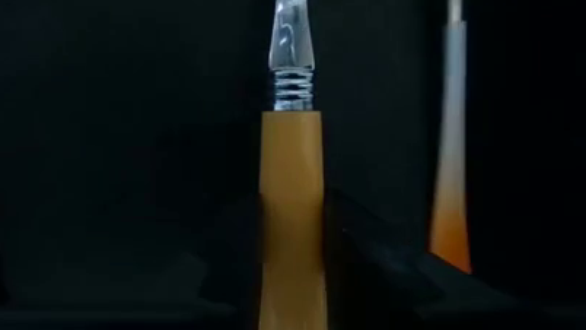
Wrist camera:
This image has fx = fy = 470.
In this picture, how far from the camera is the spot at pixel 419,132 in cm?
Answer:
13.5
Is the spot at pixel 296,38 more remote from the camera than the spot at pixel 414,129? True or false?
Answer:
false
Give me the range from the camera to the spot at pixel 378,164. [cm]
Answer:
13.3
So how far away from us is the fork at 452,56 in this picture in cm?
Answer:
12.7
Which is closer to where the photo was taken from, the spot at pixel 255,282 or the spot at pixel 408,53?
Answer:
spot at pixel 255,282
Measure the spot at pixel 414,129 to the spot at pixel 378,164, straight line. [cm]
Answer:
1.4
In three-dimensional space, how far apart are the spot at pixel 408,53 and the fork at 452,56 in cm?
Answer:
1.1
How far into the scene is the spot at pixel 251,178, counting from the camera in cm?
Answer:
12.3
